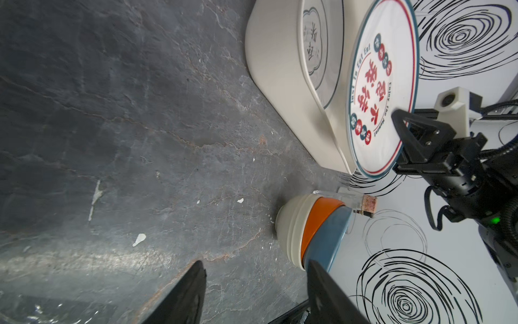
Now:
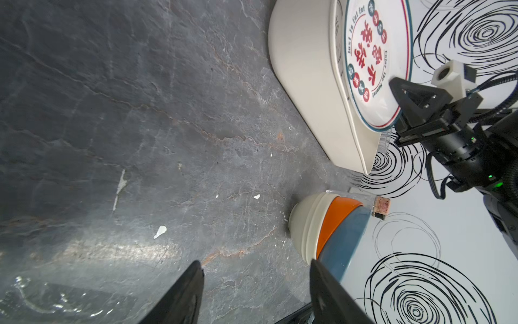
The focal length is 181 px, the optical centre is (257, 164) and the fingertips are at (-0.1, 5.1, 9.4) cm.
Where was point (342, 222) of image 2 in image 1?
[324, 222]
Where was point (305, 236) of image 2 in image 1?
[290, 237]
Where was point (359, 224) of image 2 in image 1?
[339, 223]
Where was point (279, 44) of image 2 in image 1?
[256, 55]
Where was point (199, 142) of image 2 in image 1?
[177, 151]
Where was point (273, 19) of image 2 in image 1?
[248, 30]
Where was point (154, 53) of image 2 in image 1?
[127, 67]
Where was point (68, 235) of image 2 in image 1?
[42, 246]
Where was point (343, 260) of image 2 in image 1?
[326, 259]
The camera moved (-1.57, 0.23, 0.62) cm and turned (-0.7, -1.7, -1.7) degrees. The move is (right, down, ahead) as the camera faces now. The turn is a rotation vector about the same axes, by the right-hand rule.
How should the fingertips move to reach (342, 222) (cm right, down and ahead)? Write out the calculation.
Match in image 1: (324, 222)
Lens distortion: small
Corrected for the turn = (324, 222) rotated by (0.7, 1.7, 1.7) degrees = (328, 222)
Parallax in x = 328 − 342 = -14 px
Pixels from centre = 328 − 257 = 71 px
Depth = (focal length × move right − pixels from centre × move ahead) ÷ parallax = (181 × (-1.57) − 71 × 0.62) ÷ (-14) = (-284.17 − 44.02) ÷ (-14) = -328.19 ÷ (-14) = 23.4 cm
Right of the camera ≈ 11.1 cm
Down from the camera ≈ 7.0 cm
From the fingertips = (right, down, depth) − fingertips = (11.1, 7.0, 23.4) − (-0.1, 5.1, 9.4) = (11.2, 1.9, 14.0) cm
Between the fingers? no
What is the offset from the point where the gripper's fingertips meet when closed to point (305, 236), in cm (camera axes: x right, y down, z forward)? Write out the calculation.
Match in image 1: (290, 237)
Lens distortion: small
Corrected for the turn = (290, 237) rotated by (0.7, 1.7, 1.7) degrees = (293, 236)
Parallax in x = 293 − 305 = -12 px
Pixels from centre = 293 − 257 = 36 px
Depth = (focal length × move right − pixels from centre × move ahead) ÷ parallax = (181 × (-1.57) − 36 × 0.62) ÷ (-12) = (-284.17 − 22.32) ÷ (-12) = -306.49 ÷ (-12) = 25.5 cm
Right of the camera ≈ 6.8 cm
Down from the camera ≈ 9.4 cm
From the fingertips = (right, down, depth) − fingertips = (6.8, 9.4, 25.5) − (-0.1, 5.1, 9.4) = (6.9, 4.3, 16.1) cm
Between the fingers? no
